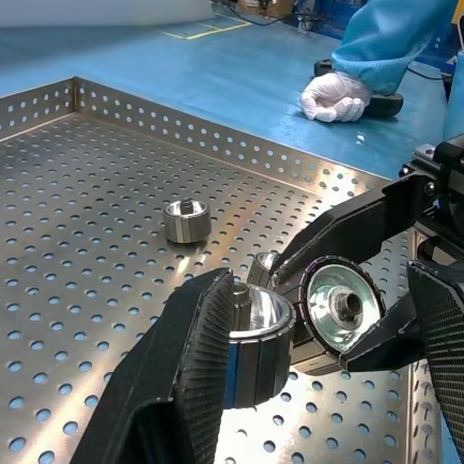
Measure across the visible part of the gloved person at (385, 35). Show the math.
True size ≈ 11.5 cm
Edges: (353, 16), (418, 54)
Apparent size = √((418 − 353)² + (54 − 16)²) = 75 px
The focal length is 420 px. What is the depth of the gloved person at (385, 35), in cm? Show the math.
Depth = focal length × true size / apparent size = 420 × 11.5 / 75 = 64.4 cm
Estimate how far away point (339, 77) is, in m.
0.681
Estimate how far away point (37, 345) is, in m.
0.232
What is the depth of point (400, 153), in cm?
65.1
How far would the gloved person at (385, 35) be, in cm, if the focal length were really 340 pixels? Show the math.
Depth = focal length × true size / apparent size = 340 × 11.5 / 75 = 52.1 cm
